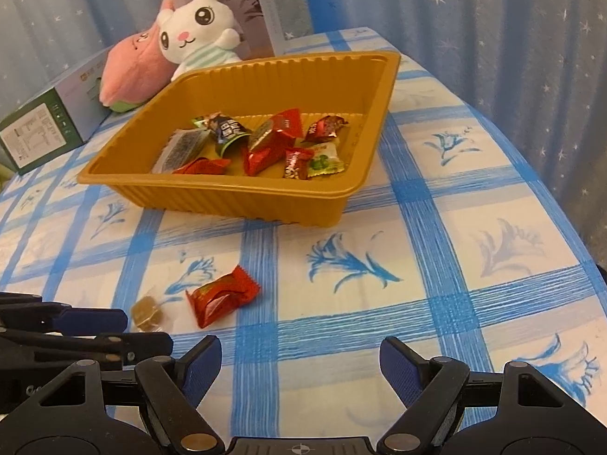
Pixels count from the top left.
For the red sweet @ <220, 297>, the width is 2.4 cm.
Lengthwise, the red sweet @ <220, 297> comes in at around 4.5 cm.
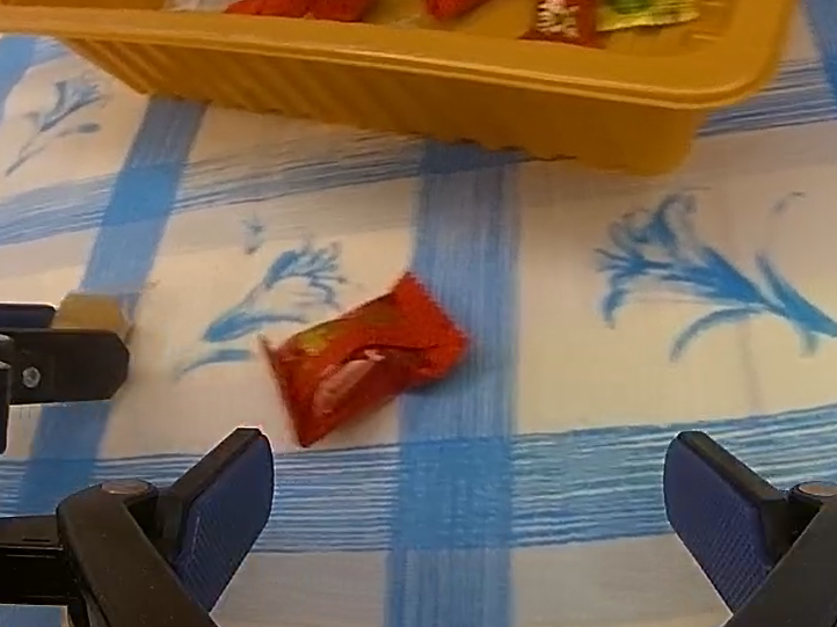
For the red packet @ <337, 370>, the width is 2.3 cm.
Lengthwise, the red packet @ <337, 370> comes in at around 4.4 cm.
